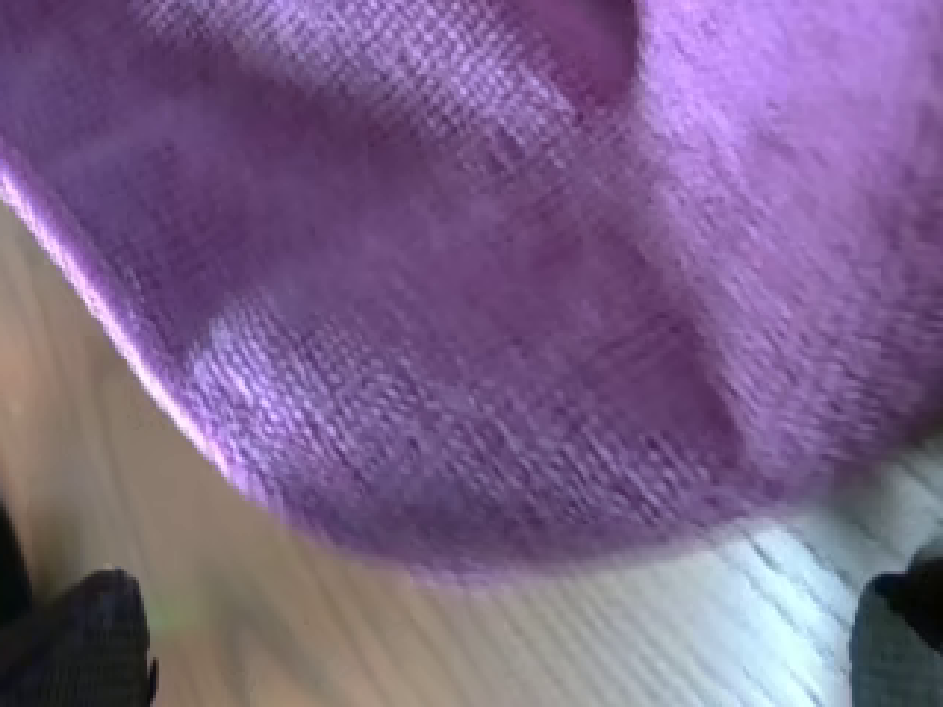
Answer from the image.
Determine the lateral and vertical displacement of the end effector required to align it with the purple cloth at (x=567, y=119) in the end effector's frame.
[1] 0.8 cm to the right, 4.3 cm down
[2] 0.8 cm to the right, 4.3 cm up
2
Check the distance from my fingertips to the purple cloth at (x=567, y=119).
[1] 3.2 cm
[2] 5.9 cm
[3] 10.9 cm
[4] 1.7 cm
2
